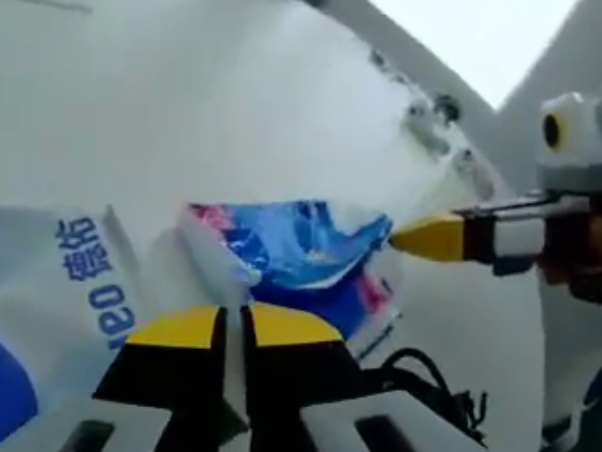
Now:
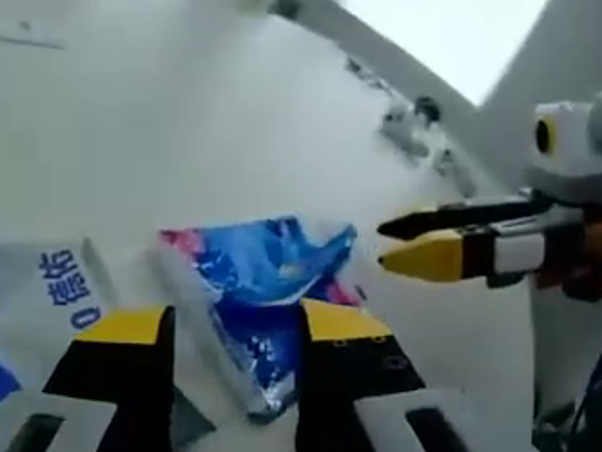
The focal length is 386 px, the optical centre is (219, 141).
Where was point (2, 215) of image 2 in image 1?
[16, 177]
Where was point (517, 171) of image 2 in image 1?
[532, 175]
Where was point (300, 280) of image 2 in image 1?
[332, 266]
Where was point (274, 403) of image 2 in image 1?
hidden
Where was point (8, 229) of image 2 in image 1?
[21, 193]
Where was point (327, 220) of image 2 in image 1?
[356, 208]
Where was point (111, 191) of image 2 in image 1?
[135, 160]
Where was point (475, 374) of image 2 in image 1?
[491, 378]
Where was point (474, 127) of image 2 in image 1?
[493, 130]
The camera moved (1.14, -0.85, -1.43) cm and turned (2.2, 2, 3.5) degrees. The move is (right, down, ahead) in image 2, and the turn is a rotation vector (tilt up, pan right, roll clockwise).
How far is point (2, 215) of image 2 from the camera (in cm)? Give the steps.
In image 1: (16, 177)
Lens distortion: too large to triangulate
Depth: about 16.8 cm
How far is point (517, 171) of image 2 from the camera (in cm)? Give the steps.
In image 1: (532, 175)
Lens distortion: too large to triangulate
Depth: about 159.7 cm
